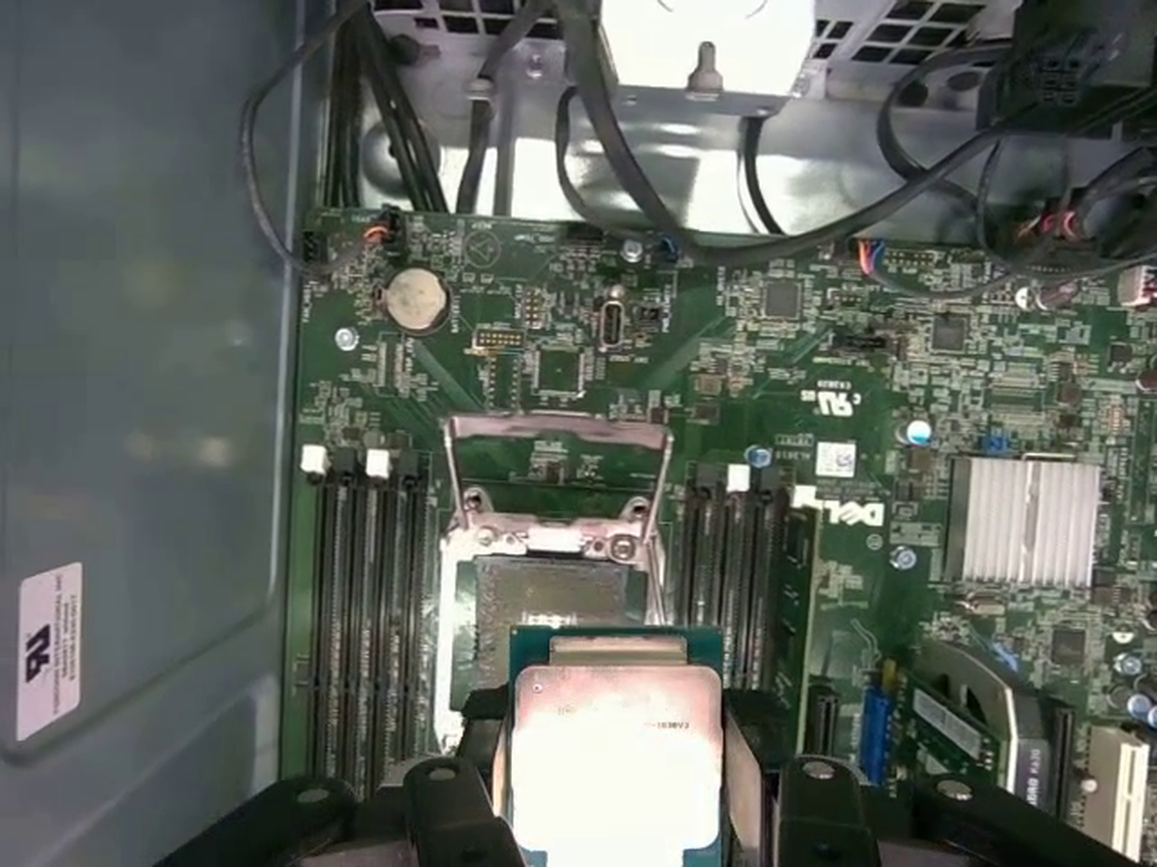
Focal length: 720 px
width check, the finned heatsink near (1027,521) vs 1.9 centimetres: is it wider
[A] No [B] Yes
[B] Yes
what is distance of the finned heatsink near (1027,521) to the camera
[A] 16.3 centimetres [B] 23.6 centimetres
[B] 23.6 centimetres
Give the 3D distance separating the finned heatsink near (1027,521) and the open socket near (543,607).
[A] 16.5 centimetres [B] 24.1 centimetres [C] 51.3 centimetres [D] 35.1 centimetres
[A] 16.5 centimetres
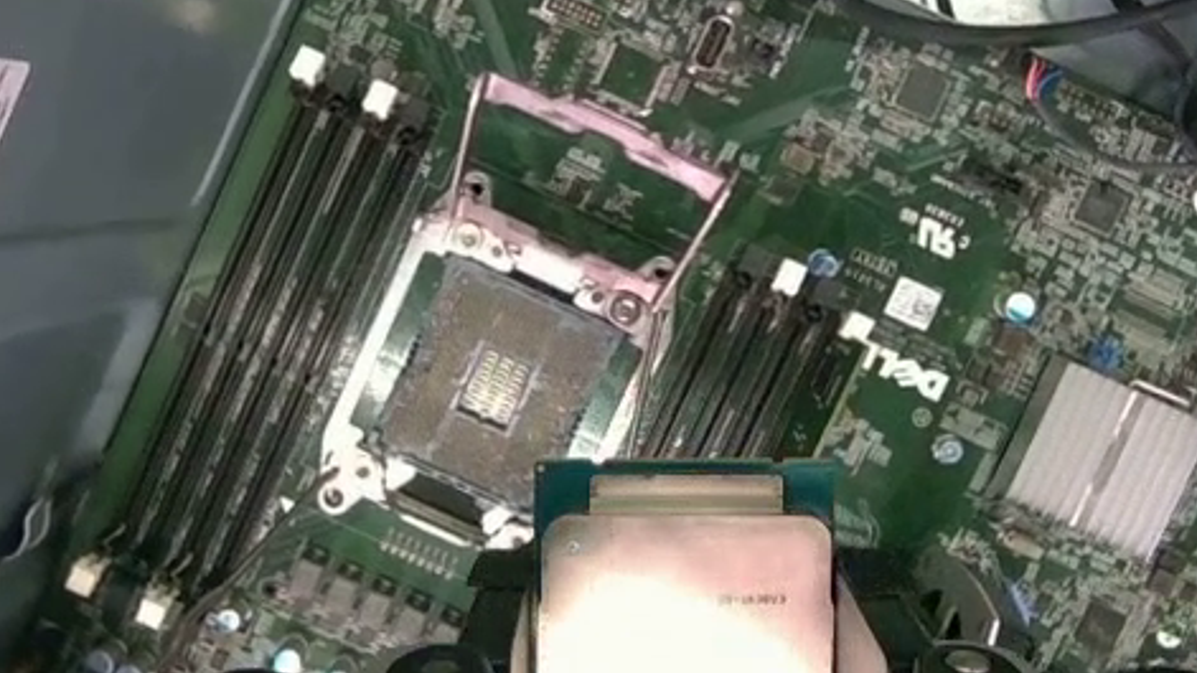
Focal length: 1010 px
width check, the heatsink near (1106,458) vs 2 centimetres: is it wider
[A] Yes [B] No
[A] Yes
what is distance of the heatsink near (1106,458) to the camera
[A] 40.9 centimetres [B] 26.9 centimetres
[B] 26.9 centimetres
Give the 3D distance separating the heatsink near (1106,458) and the cpu near (682,628).
[A] 17.5 centimetres [B] 84.6 centimetres [C] 38.5 centimetres
[A] 17.5 centimetres
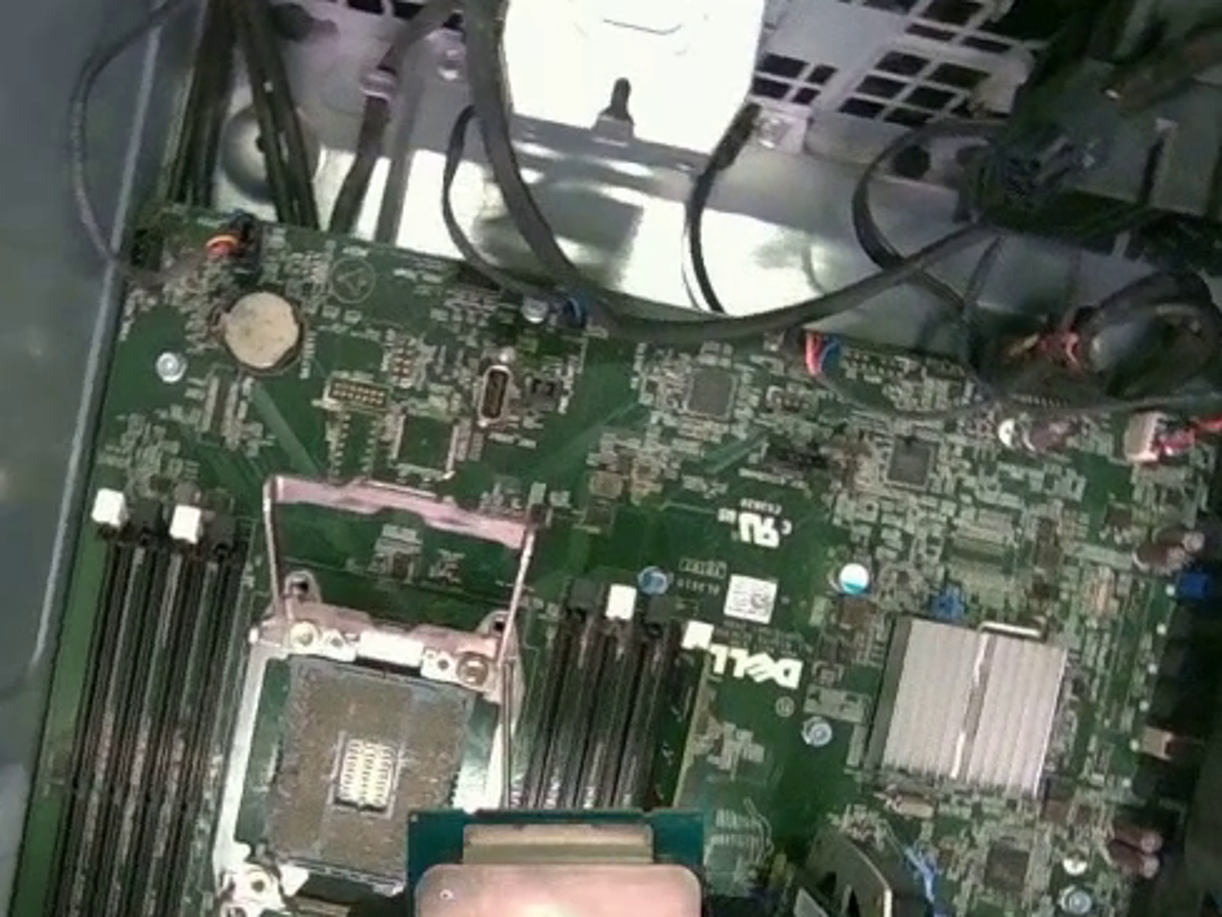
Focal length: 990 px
width check, the coin battery near (259,324) vs 1 centimetre: is it wider
[A] No [B] Yes
[B] Yes
what is distance of the finned silver heatsink near (977,702) to the camera
[A] 79.1 centimetres [B] 46.0 centimetres [C] 136.1 centimetres [D] 26.7 centimetres
[D] 26.7 centimetres
Give the 3D distance separating the finned silver heatsink near (977,702) and the coin battery near (259,324).
[A] 40.5 centimetres [B] 21.9 centimetres [C] 75.0 centimetres
[B] 21.9 centimetres
